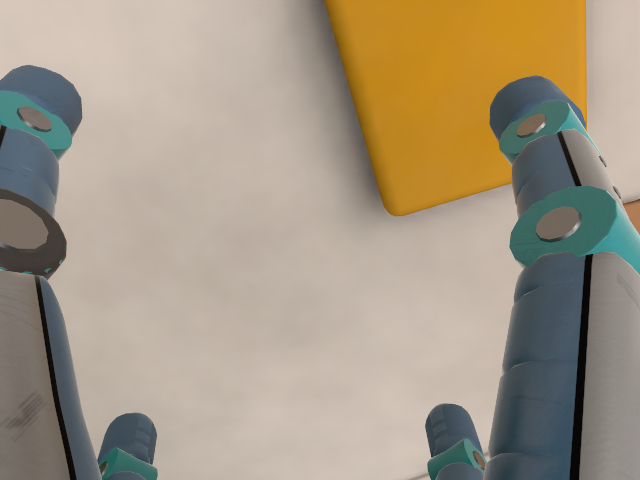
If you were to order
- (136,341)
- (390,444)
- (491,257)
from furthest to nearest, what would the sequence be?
1. (390,444)
2. (136,341)
3. (491,257)

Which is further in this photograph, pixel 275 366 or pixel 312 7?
pixel 275 366

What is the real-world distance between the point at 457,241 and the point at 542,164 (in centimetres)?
14.5

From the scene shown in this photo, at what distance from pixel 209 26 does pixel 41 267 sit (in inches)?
5.14

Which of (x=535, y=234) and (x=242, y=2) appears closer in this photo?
(x=535, y=234)

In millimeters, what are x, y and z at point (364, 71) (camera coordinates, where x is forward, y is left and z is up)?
(151, -15, 56)

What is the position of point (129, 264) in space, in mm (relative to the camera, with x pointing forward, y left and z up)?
(215, 90, -12)

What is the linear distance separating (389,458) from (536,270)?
289 mm

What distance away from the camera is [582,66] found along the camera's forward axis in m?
0.153

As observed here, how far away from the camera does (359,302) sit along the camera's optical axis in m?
0.233

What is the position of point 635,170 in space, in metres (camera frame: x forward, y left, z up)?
(0.199, -0.139, 0.031)

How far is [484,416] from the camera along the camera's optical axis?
0.288 metres

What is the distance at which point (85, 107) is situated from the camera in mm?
175

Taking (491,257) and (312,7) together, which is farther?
(491,257)

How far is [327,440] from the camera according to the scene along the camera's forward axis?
29.5cm

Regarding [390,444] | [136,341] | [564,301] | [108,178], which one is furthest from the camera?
[390,444]

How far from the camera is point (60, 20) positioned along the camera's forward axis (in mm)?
158

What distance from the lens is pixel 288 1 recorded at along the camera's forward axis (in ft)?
0.519

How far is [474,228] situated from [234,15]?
0.137 metres

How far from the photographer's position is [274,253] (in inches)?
8.45

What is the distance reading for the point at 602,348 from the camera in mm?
49

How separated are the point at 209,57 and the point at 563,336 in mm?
155
